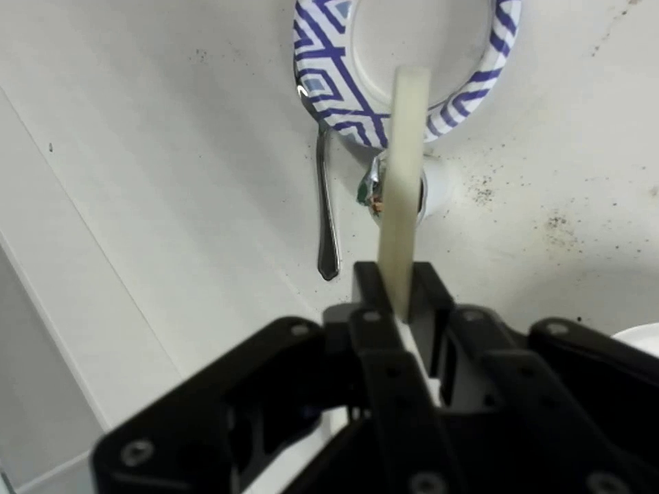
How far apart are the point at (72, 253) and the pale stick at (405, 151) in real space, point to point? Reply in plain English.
~602 millimeters
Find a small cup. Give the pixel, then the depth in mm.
(438, 183), 322 millimeters
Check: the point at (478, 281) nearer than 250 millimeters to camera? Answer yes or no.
no
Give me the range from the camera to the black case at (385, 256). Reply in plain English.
I don't see a black case.
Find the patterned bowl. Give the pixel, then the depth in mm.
(331, 90), 348 millimeters
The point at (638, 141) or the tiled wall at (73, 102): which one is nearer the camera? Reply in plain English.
This image doesn't seem to have a tiled wall in it.
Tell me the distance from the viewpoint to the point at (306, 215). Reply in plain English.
426 millimeters, roughly.
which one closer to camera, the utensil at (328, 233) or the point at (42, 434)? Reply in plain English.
That would be the utensil at (328, 233).
